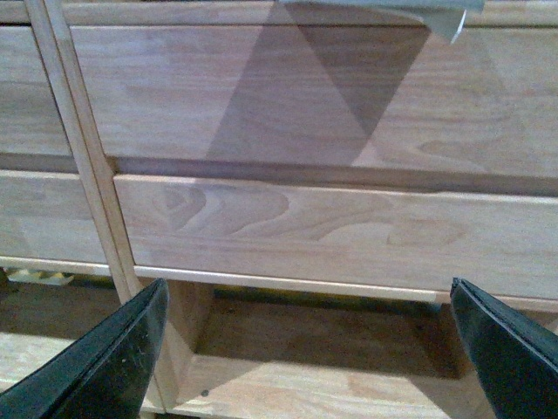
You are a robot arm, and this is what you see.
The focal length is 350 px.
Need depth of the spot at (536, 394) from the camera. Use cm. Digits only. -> 7.2
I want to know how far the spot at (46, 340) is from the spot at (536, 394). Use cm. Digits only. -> 83.0
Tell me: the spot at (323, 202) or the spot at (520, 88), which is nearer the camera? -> spot at (520, 88)
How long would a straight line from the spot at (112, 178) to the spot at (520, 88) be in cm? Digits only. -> 42.4
